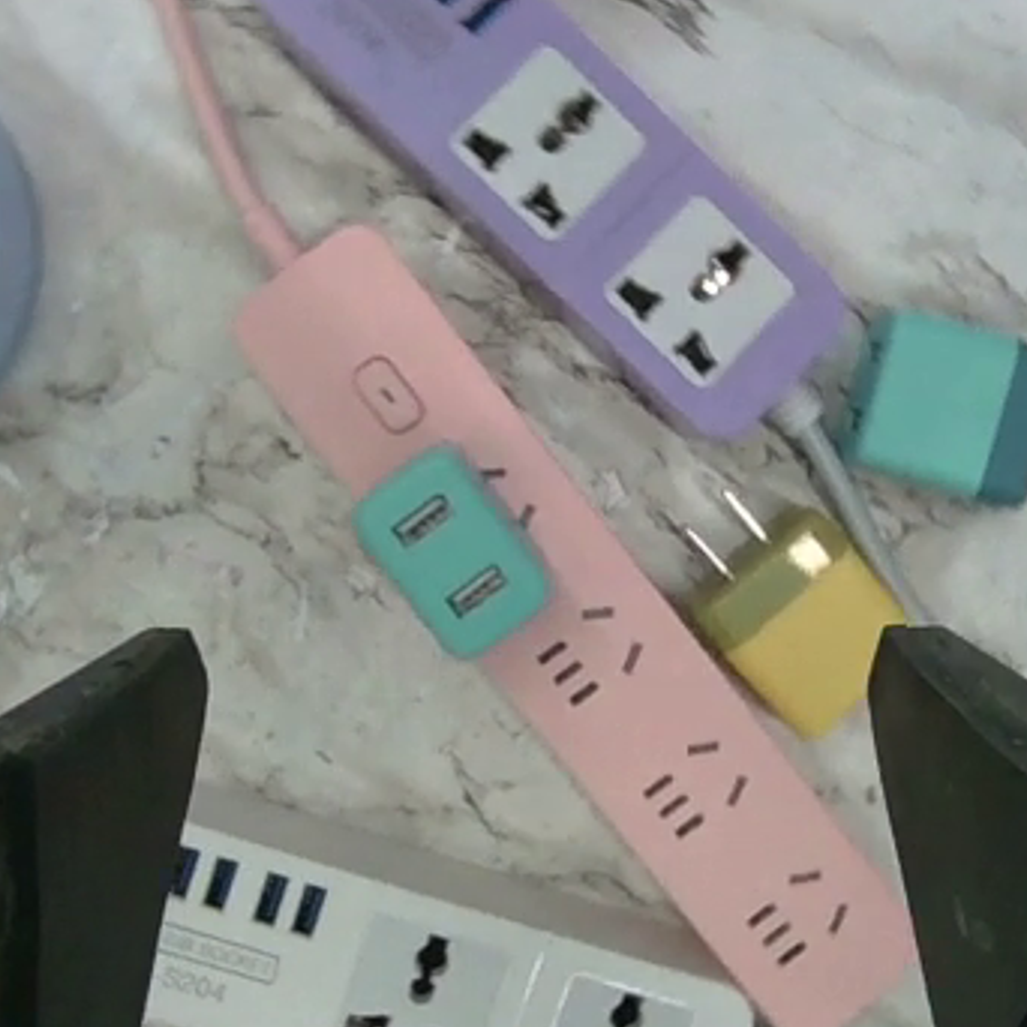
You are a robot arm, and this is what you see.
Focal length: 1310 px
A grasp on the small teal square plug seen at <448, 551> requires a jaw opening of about 3 centimetres.
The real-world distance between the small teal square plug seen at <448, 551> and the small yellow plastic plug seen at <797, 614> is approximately 10 centimetres.
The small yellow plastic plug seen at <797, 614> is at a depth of 32 centimetres.
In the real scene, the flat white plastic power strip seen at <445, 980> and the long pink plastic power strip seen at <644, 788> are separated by 7 centimetres, point to point.
